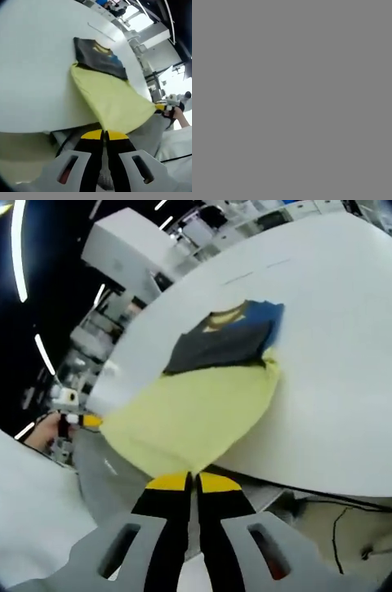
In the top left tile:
i need the depth for the spot at column 157, row 96
The depth is 70 inches.
What's the range from the camera to the shirt at column 108, row 93?
11 inches.
Looking at this photo, what's the depth of the spot at column 123, row 120?
Roughly 9 inches from the viewpoint.
Which is more close to camera, the spot at column 129, row 165 or the spot at column 79, row 131?
I'd say the spot at column 129, row 165.
Measure the straight-line distance from the shirt at column 108, row 93 to the spot at column 79, row 131.
Around 6 inches, point to point.
How far is the spot at column 58, row 45 from me, looking through this camera?
It's 9 inches away.
Measure how far the spot at column 157, row 96 and the spot at column 105, row 97 are from each other.
I get 85 inches.
Work out how far the spot at column 105, row 97 is from the camera's viewpoint.
That's 10 inches.
